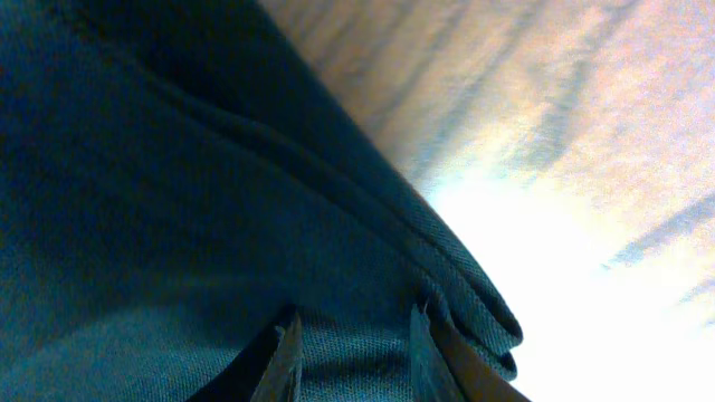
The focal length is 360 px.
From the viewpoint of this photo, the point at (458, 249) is 9 centimetres away.
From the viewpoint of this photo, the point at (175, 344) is 10 centimetres away.
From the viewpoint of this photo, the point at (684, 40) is 8 centimetres away.
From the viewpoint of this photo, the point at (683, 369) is 11 centimetres away.
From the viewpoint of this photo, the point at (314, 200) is 9 centimetres away.
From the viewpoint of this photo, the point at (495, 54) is 8 centimetres away.
